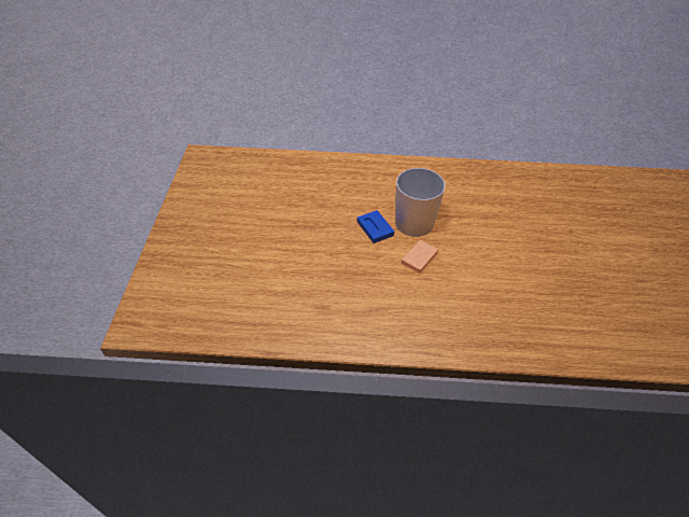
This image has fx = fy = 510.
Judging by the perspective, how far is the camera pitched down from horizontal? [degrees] 49 deg
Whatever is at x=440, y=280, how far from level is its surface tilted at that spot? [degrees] 0 deg
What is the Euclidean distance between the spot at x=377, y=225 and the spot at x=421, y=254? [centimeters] 11.2cm
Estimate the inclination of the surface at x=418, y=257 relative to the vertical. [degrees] 90 deg
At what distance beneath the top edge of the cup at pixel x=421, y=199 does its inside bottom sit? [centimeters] 10.0cm
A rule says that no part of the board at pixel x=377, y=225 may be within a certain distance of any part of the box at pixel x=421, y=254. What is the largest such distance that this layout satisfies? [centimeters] 5.2cm
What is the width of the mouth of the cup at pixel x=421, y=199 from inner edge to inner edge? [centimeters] 9.0cm
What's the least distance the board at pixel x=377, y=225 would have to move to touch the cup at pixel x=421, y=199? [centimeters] 1.6cm
